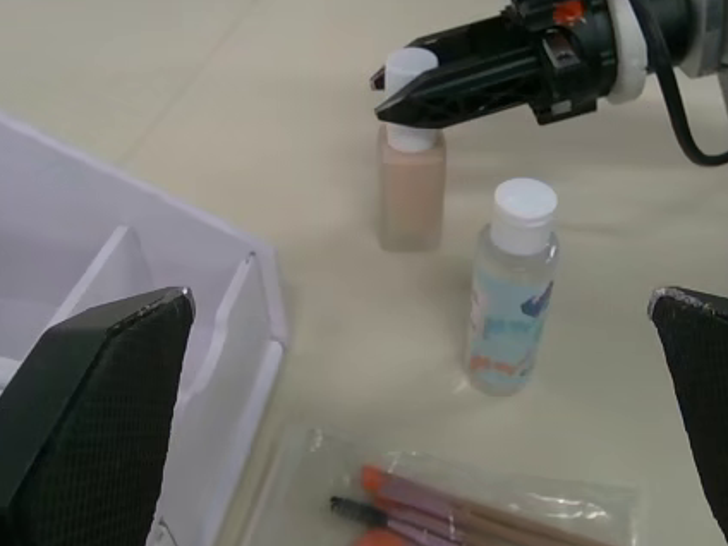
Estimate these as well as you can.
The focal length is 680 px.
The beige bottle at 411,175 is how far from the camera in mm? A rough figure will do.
approx. 333 millimeters
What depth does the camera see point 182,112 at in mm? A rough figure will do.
approx. 494 millimeters
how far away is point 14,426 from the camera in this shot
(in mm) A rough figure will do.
approx. 63 millimeters
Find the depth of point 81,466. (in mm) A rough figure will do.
approx. 66 millimeters
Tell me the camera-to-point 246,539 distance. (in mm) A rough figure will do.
approx. 263 millimeters
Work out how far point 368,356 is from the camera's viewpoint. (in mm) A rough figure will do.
approx. 326 millimeters
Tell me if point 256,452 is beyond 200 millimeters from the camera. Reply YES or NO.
YES
